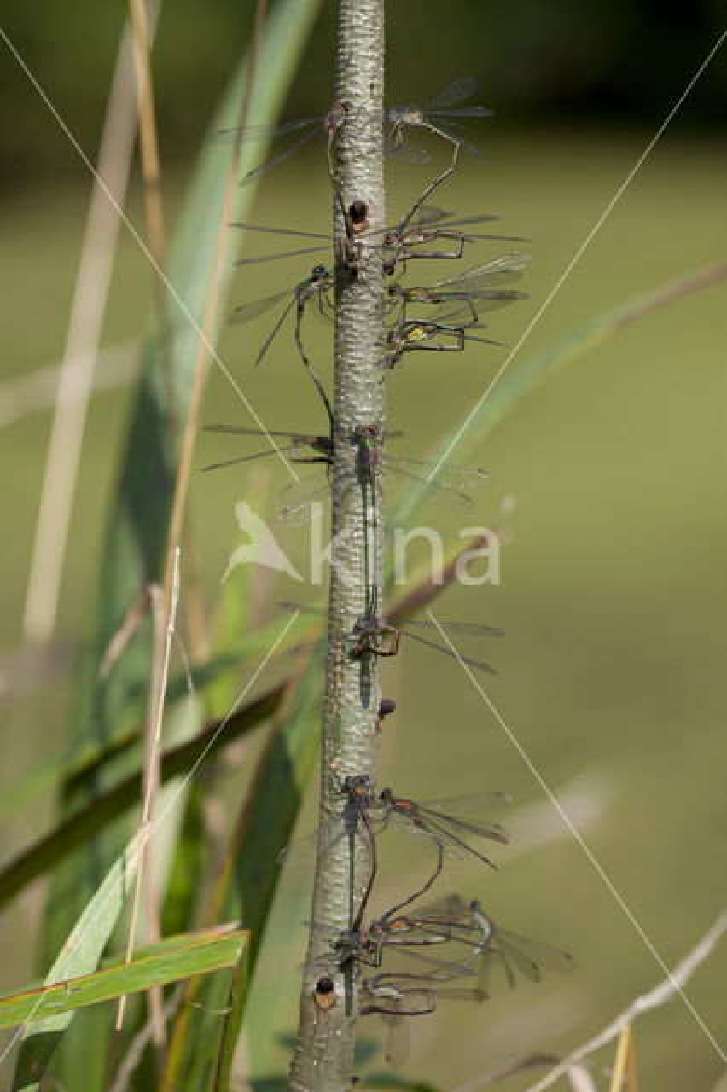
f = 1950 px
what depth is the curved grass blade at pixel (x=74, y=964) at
about 17.7 inches
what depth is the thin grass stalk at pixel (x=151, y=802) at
about 18.7 inches
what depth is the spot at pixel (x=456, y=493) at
about 19.5 inches
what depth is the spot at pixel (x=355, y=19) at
about 15.9 inches
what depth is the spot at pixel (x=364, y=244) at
about 16.1 inches
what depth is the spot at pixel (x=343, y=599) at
about 16.7 inches
